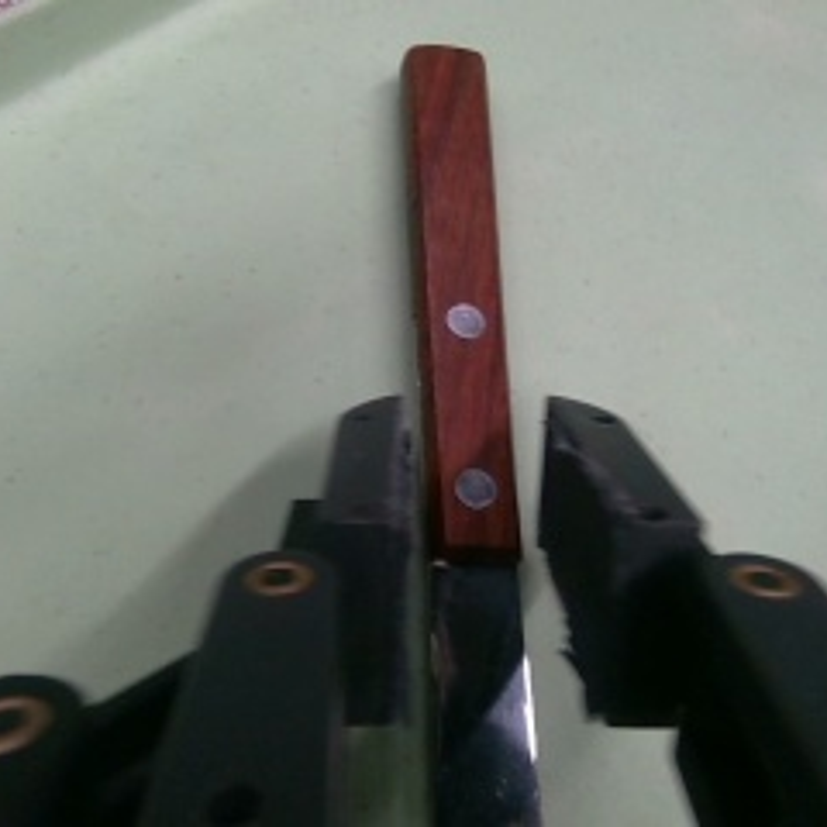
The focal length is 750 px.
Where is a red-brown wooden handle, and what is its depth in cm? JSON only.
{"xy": [449, 115], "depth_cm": 12.7}
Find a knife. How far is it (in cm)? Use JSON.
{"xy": [473, 525], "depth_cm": 9.2}
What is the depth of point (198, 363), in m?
0.12
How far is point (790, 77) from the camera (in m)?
0.17
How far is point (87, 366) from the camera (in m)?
0.12
